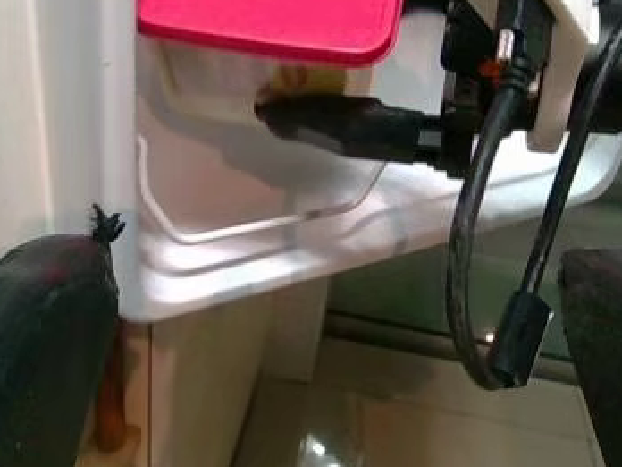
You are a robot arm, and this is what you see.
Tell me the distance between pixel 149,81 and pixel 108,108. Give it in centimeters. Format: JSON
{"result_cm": 4.1}
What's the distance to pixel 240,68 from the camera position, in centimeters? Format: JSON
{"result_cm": 27.8}
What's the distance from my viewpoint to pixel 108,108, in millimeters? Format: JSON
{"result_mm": 249}
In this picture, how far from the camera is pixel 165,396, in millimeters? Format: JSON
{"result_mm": 590}
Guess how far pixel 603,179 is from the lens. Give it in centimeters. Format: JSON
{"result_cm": 42.4}
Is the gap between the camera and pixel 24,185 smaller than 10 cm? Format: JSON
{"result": false}
